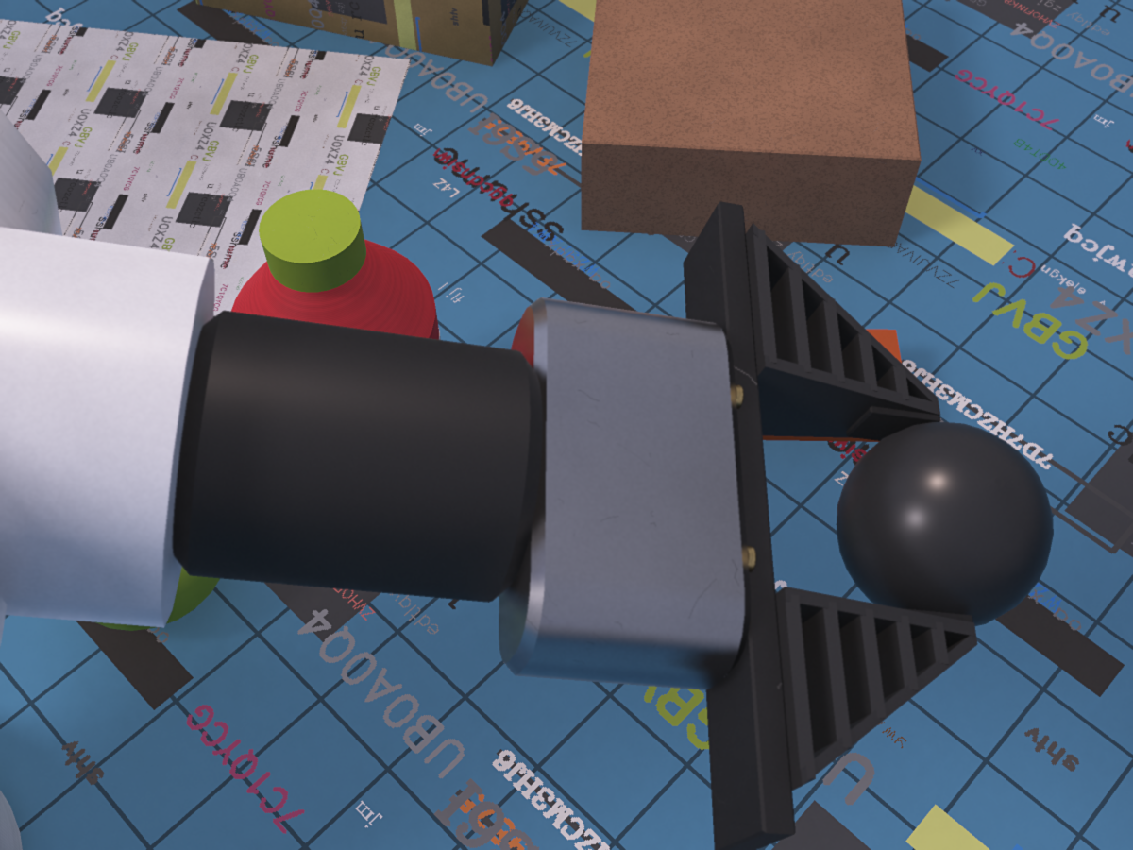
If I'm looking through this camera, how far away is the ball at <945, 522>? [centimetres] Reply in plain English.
In this image, the depth of the ball at <945, 522> is roughly 23.4 centimetres.
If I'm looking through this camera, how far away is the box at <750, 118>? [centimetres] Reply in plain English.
In this image, the depth of the box at <750, 118> is roughly 51.3 centimetres.
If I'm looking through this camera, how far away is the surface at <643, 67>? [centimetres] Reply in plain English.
In this image, the depth of the surface at <643, 67> is roughly 53.1 centimetres.
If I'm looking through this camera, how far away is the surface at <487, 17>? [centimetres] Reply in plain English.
In this image, the depth of the surface at <487, 17> is roughly 58.8 centimetres.
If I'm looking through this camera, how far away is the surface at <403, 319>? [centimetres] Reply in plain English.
In this image, the depth of the surface at <403, 319> is roughly 38.6 centimetres.
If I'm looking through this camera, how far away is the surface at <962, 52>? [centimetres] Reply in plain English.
In this image, the depth of the surface at <962, 52> is roughly 61.7 centimetres.
